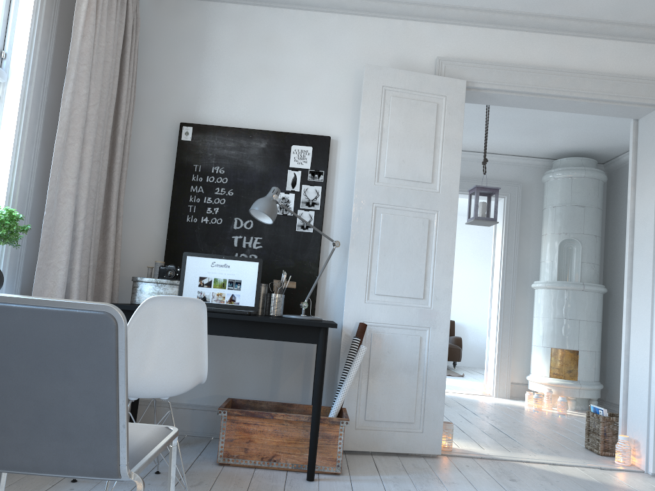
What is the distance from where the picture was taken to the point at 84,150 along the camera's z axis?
2.85 meters

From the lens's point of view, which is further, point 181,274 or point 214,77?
point 214,77

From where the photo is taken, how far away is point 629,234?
12.8 ft

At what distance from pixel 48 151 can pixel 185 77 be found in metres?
1.03

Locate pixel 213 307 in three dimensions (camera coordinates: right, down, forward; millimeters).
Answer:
(-630, 283, 3128)

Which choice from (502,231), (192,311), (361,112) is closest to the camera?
(192,311)

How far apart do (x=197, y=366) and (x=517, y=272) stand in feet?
16.7

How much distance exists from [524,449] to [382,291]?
155cm

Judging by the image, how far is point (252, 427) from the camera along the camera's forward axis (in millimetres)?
2862

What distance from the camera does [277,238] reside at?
3.50m

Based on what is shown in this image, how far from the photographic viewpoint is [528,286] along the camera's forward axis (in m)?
6.62

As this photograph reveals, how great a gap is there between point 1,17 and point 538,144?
5190mm

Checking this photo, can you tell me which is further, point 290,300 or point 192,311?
point 290,300

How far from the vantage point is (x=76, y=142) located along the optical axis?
2.78 metres

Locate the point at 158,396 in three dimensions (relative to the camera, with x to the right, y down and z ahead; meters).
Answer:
(-0.68, 0.56, 2.28)

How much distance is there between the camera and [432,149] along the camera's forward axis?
3528mm

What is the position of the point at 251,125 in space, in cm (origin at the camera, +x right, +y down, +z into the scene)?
(-48, -83, 362)

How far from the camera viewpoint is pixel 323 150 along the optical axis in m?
3.56

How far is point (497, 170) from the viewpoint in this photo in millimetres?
6744

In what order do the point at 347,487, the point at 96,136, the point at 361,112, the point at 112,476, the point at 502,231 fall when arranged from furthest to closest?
the point at 502,231 → the point at 361,112 → the point at 96,136 → the point at 347,487 → the point at 112,476

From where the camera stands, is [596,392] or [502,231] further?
[502,231]

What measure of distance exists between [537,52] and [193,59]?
7.35ft

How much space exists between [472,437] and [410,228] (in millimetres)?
1697
